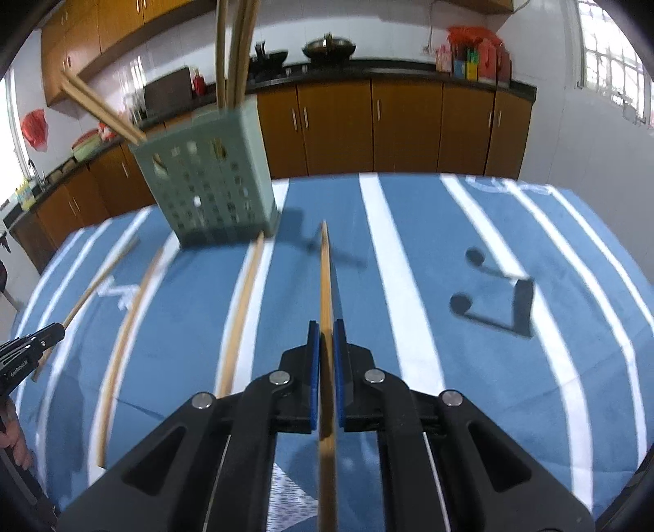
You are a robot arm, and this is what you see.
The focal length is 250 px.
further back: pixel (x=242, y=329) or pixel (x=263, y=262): pixel (x=263, y=262)
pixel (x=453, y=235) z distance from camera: 10 inches
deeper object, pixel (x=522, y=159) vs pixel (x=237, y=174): pixel (x=522, y=159)
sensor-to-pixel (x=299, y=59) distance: 50 inches
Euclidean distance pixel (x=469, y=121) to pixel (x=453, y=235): 56 inches
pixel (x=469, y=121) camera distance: 45 inches
